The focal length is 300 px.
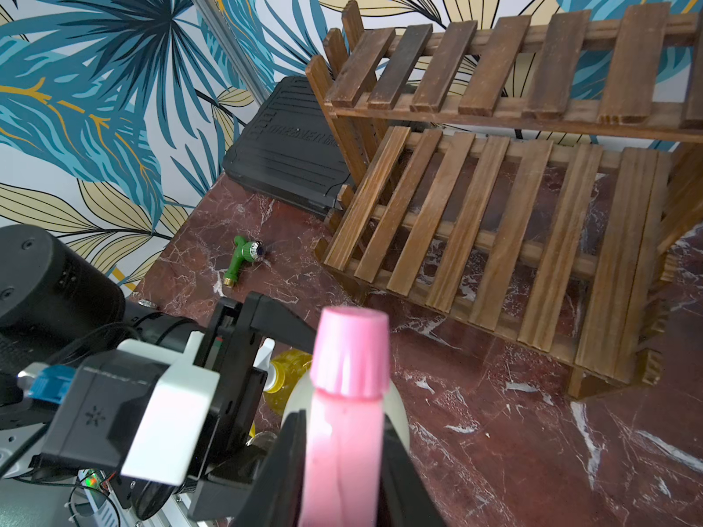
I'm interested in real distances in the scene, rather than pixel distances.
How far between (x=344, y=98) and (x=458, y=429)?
0.381 metres

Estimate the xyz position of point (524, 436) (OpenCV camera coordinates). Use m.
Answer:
(0.200, 0.187, 0.359)

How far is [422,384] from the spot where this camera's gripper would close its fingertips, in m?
0.348

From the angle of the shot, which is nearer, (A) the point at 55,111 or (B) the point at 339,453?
(B) the point at 339,453

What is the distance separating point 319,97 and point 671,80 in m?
0.435

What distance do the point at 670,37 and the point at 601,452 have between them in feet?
1.172

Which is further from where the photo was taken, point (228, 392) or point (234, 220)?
point (234, 220)

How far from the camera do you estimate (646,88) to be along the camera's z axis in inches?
7.43

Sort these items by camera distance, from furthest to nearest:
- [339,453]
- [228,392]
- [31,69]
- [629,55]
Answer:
[31,69] → [629,55] → [228,392] → [339,453]

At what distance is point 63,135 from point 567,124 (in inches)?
30.75

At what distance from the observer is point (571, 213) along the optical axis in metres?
0.293

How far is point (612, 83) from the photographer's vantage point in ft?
0.649

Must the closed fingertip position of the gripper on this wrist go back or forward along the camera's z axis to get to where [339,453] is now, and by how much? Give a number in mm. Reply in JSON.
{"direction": "back", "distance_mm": 41}

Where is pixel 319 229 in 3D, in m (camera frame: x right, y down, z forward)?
(-0.066, -0.063, 0.578)

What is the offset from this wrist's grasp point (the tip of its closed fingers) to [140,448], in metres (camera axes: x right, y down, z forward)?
(-0.068, 0.010, 0.003)

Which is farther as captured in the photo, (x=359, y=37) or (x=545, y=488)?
(x=545, y=488)

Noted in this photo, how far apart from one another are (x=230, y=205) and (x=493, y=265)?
596mm

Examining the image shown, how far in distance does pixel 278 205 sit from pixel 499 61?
19.28 inches

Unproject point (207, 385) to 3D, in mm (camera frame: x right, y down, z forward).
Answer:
(-57, 45, 115)

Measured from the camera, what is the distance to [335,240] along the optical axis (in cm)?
36.6

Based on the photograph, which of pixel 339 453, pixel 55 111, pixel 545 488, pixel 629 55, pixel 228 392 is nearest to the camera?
pixel 339 453

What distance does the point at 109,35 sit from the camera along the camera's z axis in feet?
1.768

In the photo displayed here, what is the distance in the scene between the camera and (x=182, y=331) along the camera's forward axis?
0.197m

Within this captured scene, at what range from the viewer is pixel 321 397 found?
0.055 m

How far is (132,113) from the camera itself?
2.001 ft

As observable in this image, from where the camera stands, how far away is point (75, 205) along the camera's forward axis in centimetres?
58.1

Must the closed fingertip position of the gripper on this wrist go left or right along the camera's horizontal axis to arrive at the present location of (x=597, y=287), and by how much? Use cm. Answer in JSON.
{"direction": "right", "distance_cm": 21.1}
